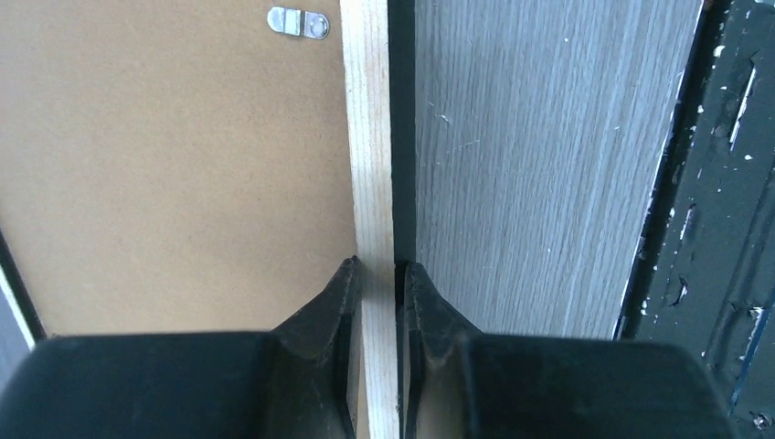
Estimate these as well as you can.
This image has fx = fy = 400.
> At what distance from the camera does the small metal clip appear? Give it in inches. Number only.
6.5
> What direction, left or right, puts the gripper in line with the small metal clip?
left
